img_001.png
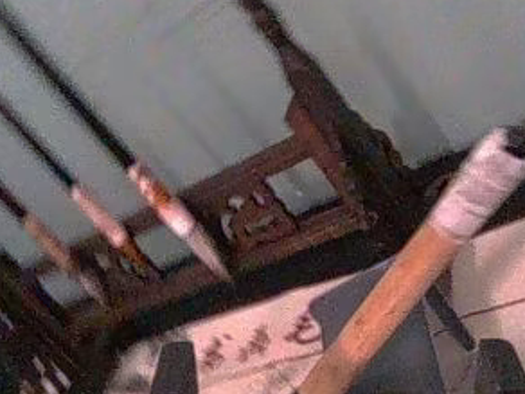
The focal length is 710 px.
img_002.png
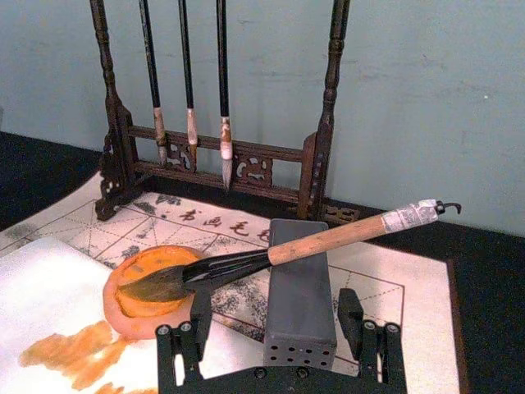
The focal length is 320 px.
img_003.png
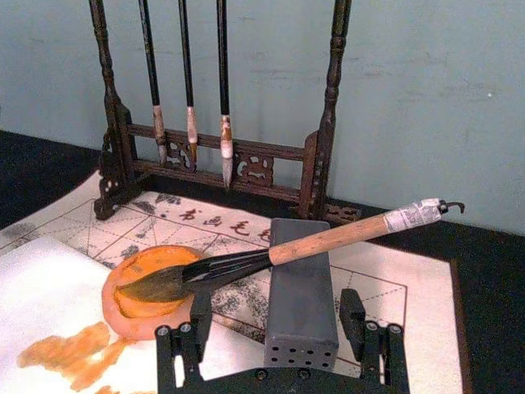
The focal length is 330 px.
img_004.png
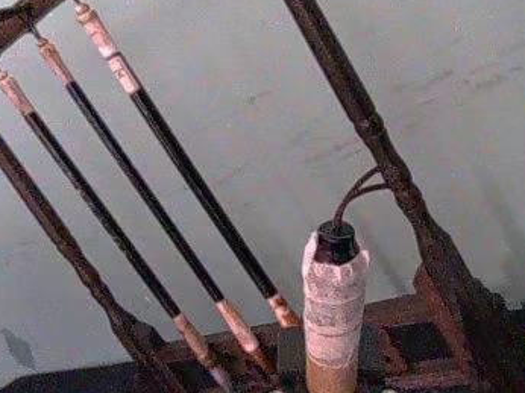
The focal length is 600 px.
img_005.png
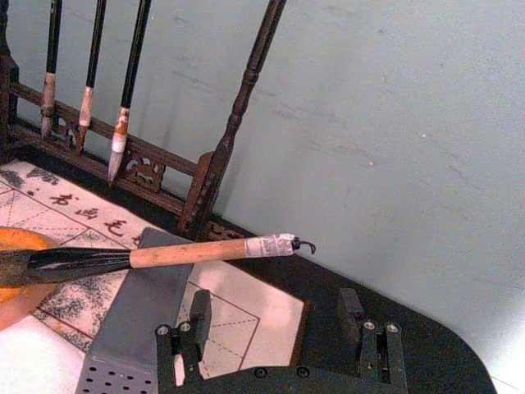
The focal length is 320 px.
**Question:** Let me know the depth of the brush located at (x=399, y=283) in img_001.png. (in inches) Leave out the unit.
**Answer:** 8.4

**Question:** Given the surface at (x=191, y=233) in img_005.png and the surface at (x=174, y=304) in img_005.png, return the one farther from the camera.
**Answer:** surface at (x=191, y=233) in img_005.png

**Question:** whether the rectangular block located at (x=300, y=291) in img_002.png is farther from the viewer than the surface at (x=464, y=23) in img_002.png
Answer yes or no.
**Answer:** no

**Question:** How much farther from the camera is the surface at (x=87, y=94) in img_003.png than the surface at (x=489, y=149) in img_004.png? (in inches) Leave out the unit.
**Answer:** 7.5

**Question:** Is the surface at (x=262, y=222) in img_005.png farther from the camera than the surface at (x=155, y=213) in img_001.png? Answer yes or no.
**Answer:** yes

